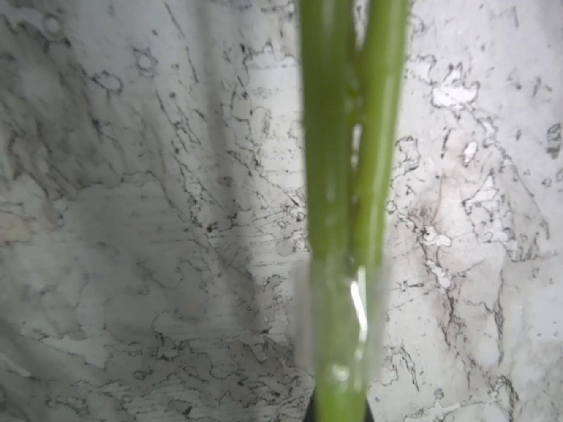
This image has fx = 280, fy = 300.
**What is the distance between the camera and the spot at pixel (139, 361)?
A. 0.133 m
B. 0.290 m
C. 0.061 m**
A.

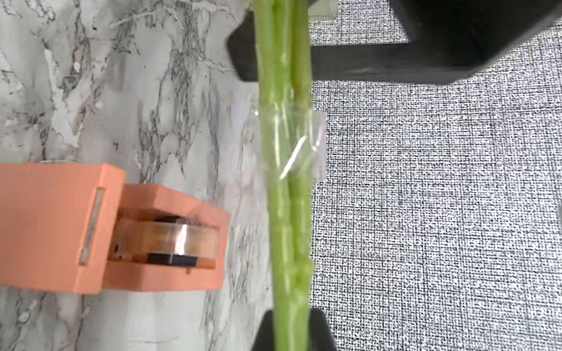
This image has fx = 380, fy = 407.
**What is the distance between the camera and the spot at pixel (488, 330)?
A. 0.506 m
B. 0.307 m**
A.

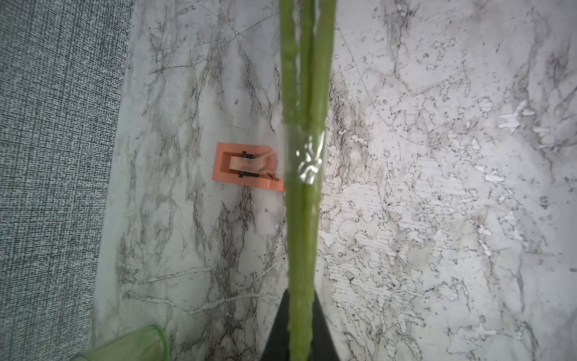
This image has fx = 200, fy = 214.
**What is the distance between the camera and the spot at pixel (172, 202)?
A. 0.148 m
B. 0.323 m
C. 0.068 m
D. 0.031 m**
B.

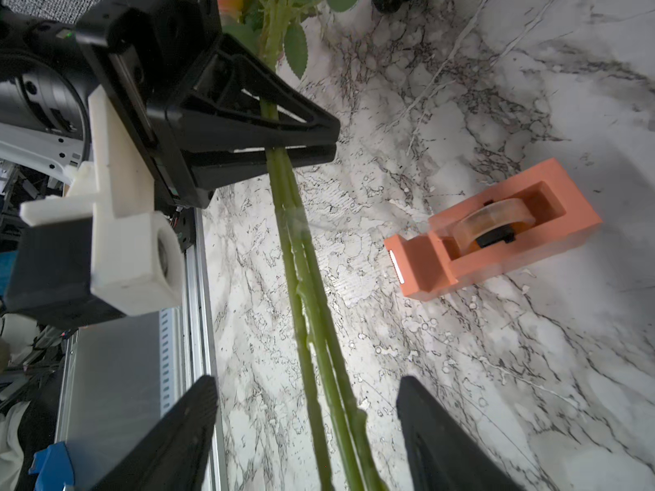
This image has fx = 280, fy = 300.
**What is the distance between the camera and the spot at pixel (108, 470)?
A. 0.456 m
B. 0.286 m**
A.

